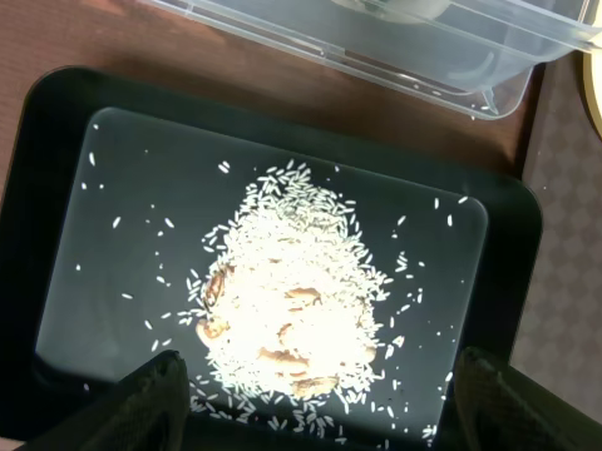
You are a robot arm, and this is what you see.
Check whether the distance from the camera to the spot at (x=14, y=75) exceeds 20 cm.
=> yes
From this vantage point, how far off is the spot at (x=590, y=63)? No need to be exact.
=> about 24 cm
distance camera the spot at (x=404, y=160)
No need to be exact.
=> about 22 cm
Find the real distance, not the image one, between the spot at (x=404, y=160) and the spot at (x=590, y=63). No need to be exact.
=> about 14 cm
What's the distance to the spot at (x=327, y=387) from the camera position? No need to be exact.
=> about 25 cm
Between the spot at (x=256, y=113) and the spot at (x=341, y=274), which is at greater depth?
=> the spot at (x=341, y=274)
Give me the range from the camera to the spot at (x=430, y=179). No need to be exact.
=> about 24 cm
